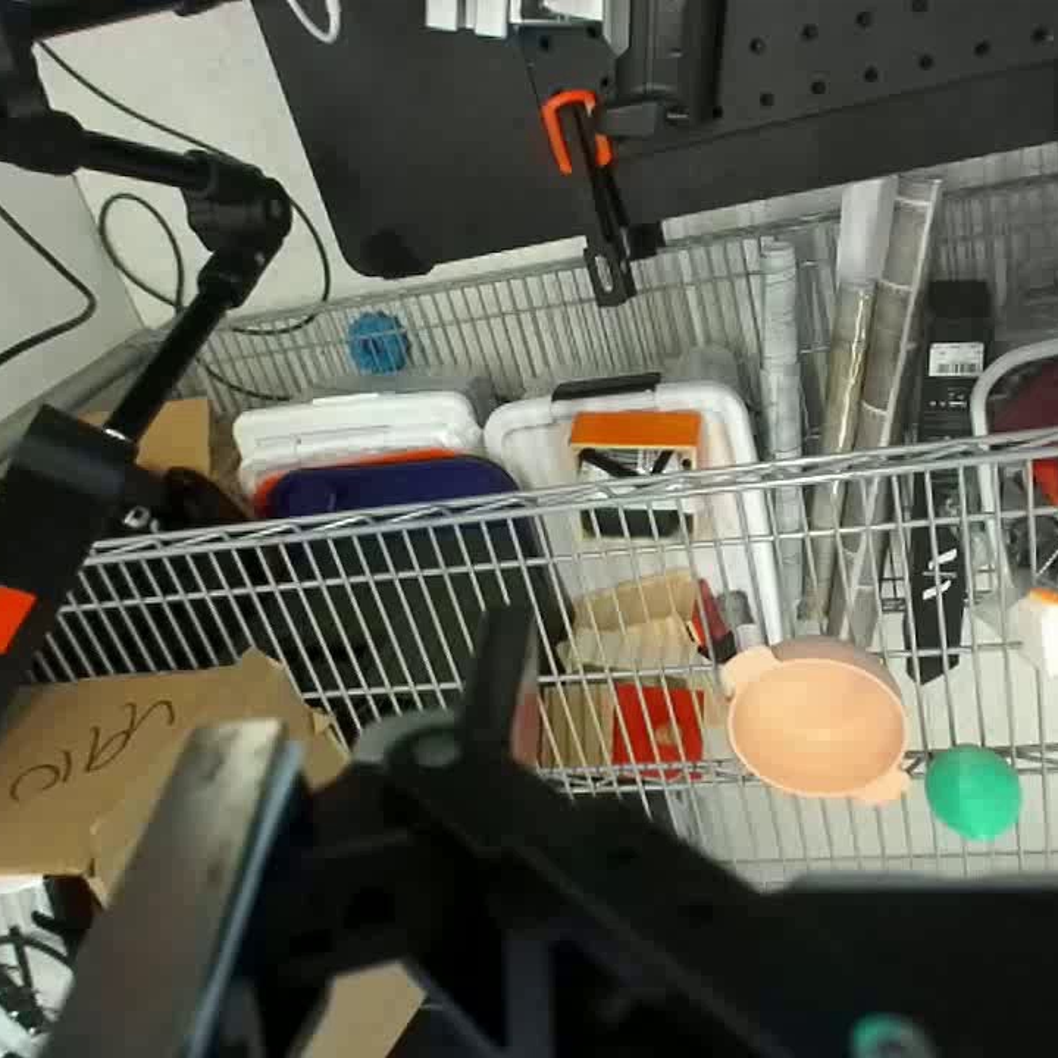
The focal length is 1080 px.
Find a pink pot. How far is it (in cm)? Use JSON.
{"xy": [817, 725], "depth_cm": 71.9}
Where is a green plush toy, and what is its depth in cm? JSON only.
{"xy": [973, 791], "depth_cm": 75.2}
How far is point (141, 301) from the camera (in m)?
1.544
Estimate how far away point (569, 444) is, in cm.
115.4
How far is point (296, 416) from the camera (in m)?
1.263
